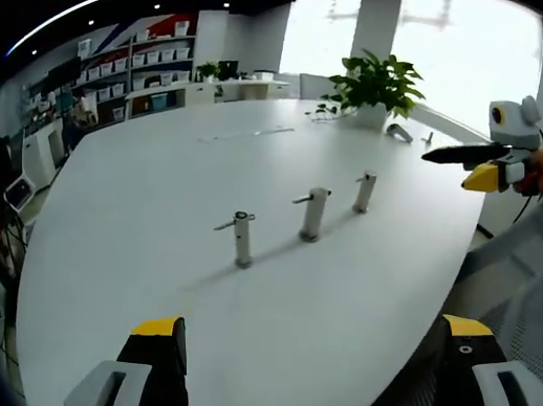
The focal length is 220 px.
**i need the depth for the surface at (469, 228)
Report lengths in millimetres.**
The depth is 308 mm.

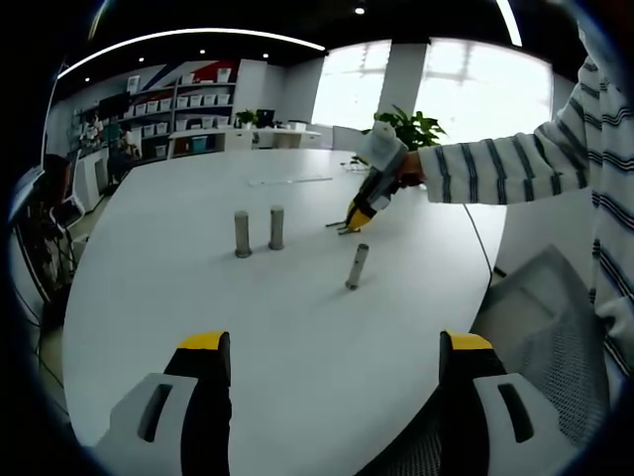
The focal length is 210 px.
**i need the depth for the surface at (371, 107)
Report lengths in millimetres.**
The depth is 2910 mm.

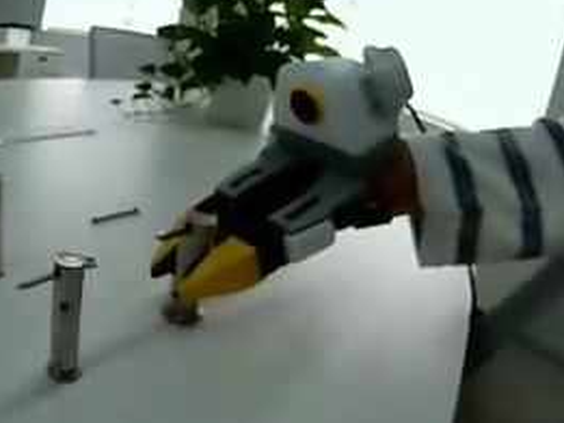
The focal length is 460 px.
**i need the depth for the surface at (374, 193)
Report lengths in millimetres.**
The depth is 308 mm.

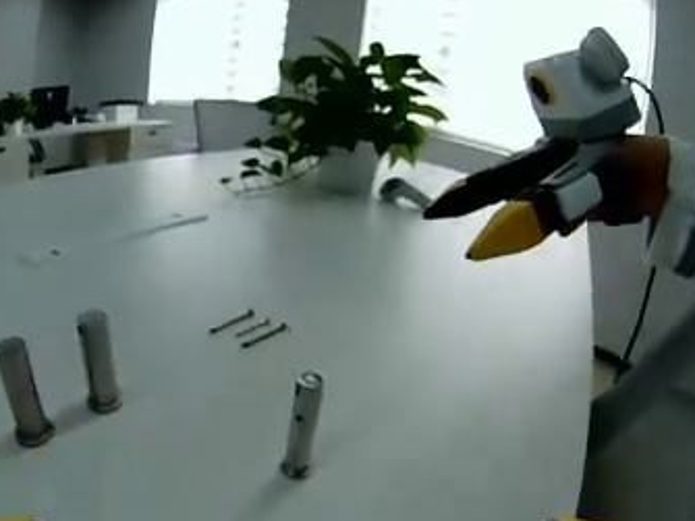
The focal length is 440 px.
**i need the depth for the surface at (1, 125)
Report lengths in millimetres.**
The depth is 2470 mm.

